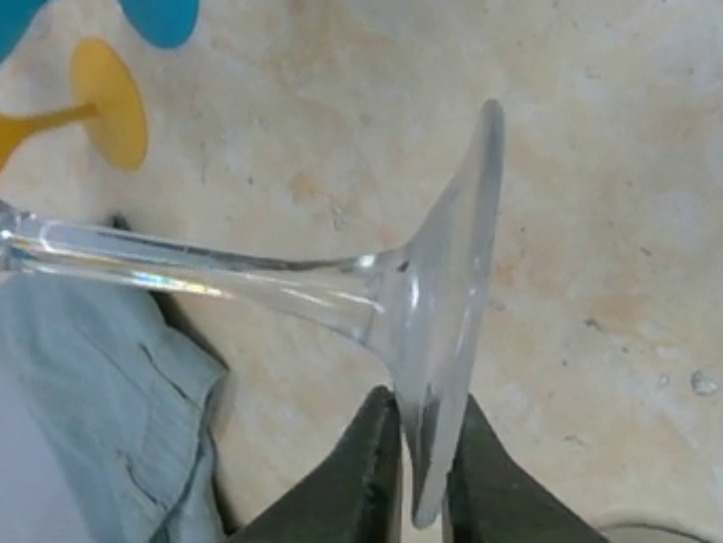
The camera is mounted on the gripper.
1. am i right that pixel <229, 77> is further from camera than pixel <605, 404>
Yes.
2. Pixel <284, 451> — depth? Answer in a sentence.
Measured from the camera, pixel <284, 451> is 48 centimeters away.
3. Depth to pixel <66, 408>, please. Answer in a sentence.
The distance between the camera and pixel <66, 408> comes out to 63 centimeters.
